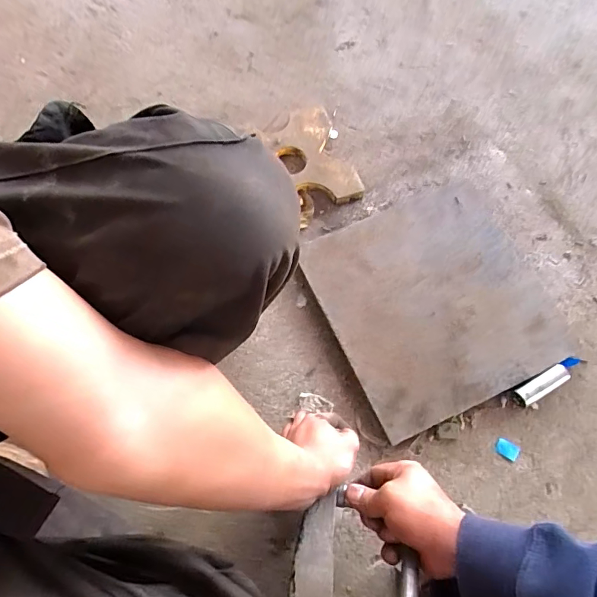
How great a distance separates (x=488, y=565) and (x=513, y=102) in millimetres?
715

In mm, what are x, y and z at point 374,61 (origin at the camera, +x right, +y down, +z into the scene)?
(135, -420, 776)

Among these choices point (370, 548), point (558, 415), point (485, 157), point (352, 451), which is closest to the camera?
point (352, 451)

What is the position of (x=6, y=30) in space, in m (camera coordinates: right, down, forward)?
(-0.521, -0.478, 0.782)

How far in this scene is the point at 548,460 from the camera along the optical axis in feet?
1.882

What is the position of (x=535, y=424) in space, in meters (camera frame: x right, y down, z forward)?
(0.316, 0.167, 0.585)

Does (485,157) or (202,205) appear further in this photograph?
(485,157)

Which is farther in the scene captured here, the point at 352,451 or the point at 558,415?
the point at 558,415

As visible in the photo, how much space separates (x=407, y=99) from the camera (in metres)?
0.740

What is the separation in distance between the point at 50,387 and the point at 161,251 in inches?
2.82

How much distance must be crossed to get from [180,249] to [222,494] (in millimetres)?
172

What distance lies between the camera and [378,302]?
2.005ft

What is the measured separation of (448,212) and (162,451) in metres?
0.562

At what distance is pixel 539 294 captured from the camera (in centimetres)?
63.1

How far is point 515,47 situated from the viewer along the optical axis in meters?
0.764

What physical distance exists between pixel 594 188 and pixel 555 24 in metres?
0.332

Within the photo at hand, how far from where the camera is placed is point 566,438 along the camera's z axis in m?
0.584

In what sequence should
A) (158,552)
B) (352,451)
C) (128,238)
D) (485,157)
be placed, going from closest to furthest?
(128,238)
(158,552)
(352,451)
(485,157)

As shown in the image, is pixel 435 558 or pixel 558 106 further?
pixel 558 106

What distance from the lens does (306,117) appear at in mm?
699

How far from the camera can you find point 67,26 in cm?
77.3

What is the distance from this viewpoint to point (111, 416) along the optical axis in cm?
20.0

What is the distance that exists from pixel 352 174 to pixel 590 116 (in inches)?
17.45
